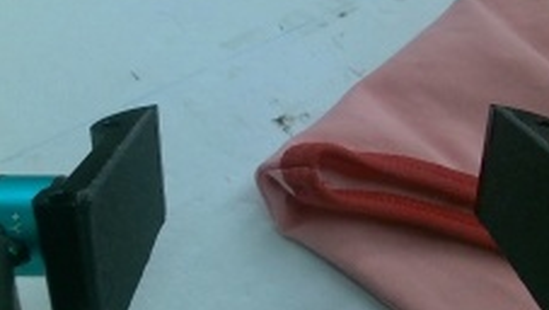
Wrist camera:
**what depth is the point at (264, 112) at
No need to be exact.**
18 centimetres, roughly.

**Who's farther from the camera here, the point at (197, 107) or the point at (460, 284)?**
The point at (197, 107) lies farther out.

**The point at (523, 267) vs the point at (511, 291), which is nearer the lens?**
The point at (523, 267) sits closer.

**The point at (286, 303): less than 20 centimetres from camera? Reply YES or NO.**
YES

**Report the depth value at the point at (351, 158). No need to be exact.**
The depth is 14 centimetres.

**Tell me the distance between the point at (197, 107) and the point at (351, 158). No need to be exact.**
Approximately 7 centimetres.

